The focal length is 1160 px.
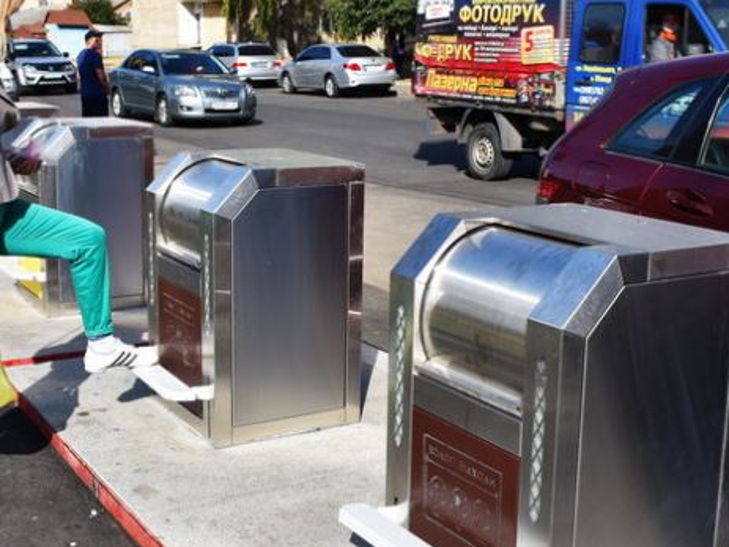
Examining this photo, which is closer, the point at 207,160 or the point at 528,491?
the point at 528,491

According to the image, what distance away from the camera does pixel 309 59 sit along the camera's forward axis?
34585 millimetres

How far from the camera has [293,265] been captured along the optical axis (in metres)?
4.75

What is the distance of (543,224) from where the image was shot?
314cm

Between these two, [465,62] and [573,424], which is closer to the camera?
[573,424]

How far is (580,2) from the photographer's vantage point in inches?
505

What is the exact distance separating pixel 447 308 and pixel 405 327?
0.19 metres

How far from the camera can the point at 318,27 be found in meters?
53.7

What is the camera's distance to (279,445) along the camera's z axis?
486cm

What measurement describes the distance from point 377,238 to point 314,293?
18.8 feet

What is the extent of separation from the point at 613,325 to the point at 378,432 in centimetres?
232

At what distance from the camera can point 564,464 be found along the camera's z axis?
2.85m

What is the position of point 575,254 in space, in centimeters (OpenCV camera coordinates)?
(53, -5, 292)

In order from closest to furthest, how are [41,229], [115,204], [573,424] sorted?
[573,424], [41,229], [115,204]

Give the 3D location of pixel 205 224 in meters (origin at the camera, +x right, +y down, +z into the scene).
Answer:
(-0.63, -0.19, 4.61)

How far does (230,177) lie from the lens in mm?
4632

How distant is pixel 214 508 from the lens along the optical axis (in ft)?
13.9

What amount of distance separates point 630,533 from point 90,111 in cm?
1160

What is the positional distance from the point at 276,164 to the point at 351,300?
0.67 metres

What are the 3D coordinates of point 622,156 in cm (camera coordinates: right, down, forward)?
(112, -51, 505)

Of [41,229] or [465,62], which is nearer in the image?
[41,229]

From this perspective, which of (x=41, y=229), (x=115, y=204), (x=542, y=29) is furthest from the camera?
(x=542, y=29)

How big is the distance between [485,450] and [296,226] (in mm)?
1830
